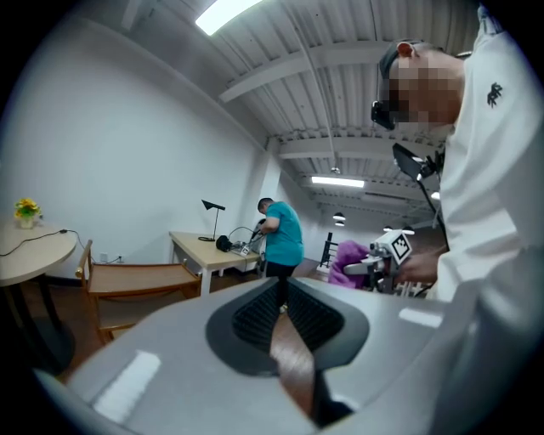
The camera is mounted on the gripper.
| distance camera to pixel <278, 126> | 7 ft |
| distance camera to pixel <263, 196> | 8 ft |
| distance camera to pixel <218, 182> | 6 ft |
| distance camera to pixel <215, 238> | 5 ft |
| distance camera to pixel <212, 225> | 6 ft |
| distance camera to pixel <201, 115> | 4 ft |
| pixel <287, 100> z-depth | 5 ft |
